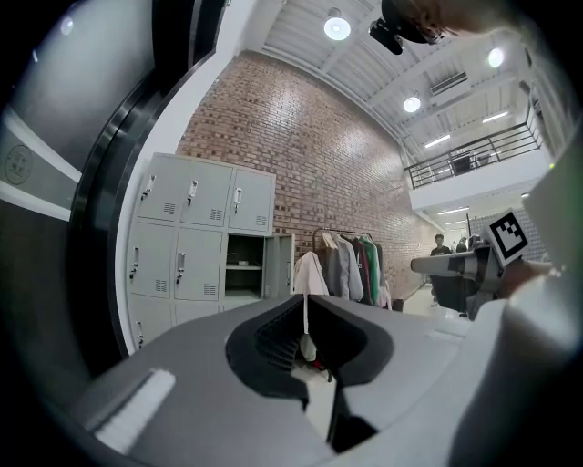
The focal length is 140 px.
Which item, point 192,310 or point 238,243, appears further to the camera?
point 238,243

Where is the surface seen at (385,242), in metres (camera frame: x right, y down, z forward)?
(1.654, 0.230, 2.204)

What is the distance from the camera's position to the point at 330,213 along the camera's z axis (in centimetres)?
167.0

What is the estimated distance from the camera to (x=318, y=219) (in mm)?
1581

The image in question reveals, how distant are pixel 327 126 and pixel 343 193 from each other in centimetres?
118.7

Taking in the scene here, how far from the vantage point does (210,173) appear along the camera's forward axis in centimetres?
76.2

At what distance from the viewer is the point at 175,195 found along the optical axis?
646mm

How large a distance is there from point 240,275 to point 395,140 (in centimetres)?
526.0

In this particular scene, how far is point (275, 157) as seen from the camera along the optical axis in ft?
4.633

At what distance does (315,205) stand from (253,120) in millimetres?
1255

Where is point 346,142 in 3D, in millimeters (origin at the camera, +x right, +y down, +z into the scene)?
(898, -1478, 2034)

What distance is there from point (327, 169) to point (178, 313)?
2.068m

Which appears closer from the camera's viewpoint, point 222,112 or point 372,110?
point 222,112

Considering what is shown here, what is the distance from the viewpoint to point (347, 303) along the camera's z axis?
0.086 metres

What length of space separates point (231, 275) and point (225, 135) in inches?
53.96

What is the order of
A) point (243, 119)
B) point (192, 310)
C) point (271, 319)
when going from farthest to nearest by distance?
point (243, 119), point (192, 310), point (271, 319)

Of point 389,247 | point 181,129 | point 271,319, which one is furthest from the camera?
point 389,247

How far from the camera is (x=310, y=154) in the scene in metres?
1.642

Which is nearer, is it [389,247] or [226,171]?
[226,171]

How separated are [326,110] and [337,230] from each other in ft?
7.029

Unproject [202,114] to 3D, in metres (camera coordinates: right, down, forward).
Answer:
(-0.971, -1.226, 1.046)

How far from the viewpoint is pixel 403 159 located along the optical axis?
3268 mm

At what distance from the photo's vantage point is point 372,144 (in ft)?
8.036
